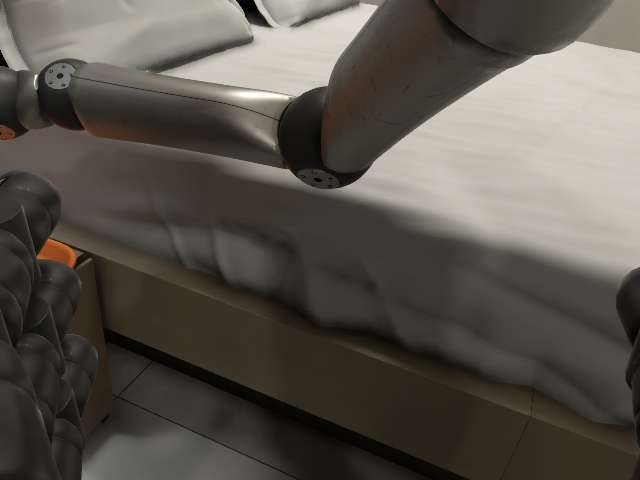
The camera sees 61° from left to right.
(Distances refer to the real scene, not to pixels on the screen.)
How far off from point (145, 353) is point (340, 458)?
0.49 meters

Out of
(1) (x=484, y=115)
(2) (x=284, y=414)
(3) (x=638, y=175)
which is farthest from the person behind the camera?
(2) (x=284, y=414)

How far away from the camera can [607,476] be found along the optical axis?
2.226ft

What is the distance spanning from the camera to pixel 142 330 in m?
0.92

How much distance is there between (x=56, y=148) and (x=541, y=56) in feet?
4.39

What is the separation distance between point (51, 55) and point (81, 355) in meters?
0.88

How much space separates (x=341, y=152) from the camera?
0.46 metres

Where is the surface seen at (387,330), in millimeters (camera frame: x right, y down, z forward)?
(95, 128, 762)

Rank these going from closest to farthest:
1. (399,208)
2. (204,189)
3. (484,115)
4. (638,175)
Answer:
(399,208), (204,189), (638,175), (484,115)

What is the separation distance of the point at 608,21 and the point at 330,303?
2.30 metres

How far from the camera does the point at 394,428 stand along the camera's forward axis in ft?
2.59

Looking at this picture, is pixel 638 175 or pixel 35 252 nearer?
pixel 35 252

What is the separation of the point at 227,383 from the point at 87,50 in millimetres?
699

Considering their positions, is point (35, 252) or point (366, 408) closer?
point (35, 252)

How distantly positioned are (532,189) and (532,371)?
0.837 feet

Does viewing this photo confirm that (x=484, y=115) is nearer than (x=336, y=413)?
No

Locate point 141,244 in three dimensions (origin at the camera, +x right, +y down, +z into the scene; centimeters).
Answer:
(-29.5, 0.7, 88.9)

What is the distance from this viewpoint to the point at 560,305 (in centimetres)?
65.7

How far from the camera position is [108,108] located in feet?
1.76

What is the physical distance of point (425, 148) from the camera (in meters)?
0.87

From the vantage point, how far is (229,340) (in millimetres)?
841

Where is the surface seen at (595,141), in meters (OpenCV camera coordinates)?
(0.506, -0.181, 0.989)

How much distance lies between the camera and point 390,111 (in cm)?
38.7
